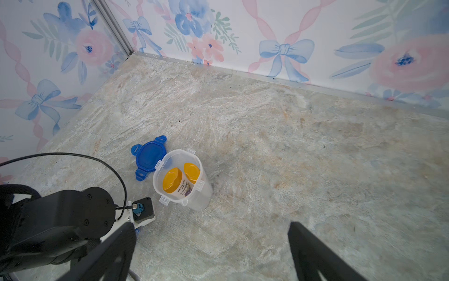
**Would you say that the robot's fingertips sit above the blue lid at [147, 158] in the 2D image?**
No

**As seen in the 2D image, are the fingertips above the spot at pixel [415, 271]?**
Yes

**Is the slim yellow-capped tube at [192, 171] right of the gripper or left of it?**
Left

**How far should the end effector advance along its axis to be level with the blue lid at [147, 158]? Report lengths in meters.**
0.303 m

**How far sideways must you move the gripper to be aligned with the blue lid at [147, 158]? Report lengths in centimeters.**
Left by 18.7 cm

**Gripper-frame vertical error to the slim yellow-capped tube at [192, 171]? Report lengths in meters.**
Down by 0.079 m

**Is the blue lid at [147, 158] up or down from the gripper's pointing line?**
Down

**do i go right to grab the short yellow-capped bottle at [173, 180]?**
No

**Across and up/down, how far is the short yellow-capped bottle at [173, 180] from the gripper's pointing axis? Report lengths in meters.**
Left by 0.072 m, down by 0.091 m

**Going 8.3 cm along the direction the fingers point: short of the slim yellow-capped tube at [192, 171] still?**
Yes

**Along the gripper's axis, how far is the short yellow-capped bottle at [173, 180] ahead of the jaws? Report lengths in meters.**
0.151 m

